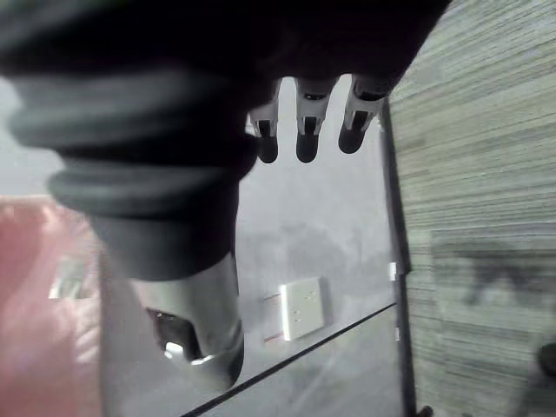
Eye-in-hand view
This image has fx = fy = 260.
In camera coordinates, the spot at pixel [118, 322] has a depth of 9.6 inches.
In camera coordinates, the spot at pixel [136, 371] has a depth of 9.8 inches.
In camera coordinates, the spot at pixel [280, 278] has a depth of 15.4 inches.
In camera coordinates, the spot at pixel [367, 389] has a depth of 20.5 inches.
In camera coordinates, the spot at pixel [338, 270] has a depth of 19.5 inches.
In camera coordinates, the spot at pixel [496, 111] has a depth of 20.8 inches.
